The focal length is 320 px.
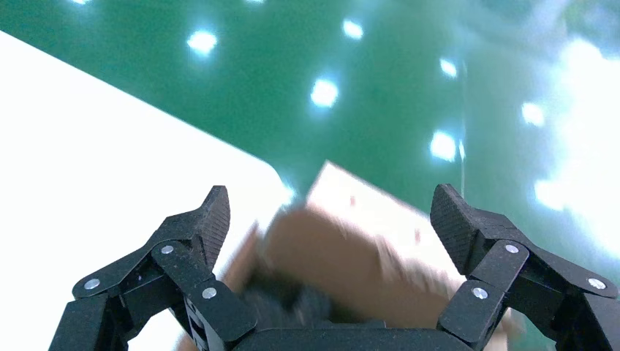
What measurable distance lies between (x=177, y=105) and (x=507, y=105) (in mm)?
744

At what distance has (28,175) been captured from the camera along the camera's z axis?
428 millimetres

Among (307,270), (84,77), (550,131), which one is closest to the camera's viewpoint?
(307,270)

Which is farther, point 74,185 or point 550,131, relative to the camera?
point 550,131

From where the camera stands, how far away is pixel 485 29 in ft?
2.911

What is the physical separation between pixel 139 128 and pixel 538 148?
83.0 cm

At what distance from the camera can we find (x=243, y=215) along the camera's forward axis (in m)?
0.485

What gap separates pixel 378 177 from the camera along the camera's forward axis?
0.598 metres

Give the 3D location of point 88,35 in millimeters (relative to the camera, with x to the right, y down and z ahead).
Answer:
(-409, -263, 578)

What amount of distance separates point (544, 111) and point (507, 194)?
0.997 feet

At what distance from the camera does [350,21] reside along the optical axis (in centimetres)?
76.5

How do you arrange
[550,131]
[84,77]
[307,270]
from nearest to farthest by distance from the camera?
[307,270], [84,77], [550,131]

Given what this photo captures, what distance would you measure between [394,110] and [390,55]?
15.7 cm

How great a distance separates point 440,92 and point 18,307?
0.811 metres

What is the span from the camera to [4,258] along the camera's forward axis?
15.01 inches

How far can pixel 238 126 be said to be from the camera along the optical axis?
57.2 cm

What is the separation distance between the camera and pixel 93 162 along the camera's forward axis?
461mm

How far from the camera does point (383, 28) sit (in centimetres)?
78.3

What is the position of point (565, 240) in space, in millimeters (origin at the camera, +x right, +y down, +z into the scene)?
(511, 125, 637)

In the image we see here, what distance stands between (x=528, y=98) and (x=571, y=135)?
5.33 inches

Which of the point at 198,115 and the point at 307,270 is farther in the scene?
the point at 198,115

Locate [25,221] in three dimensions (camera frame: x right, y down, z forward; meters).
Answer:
(-0.368, 0.055, 0.405)
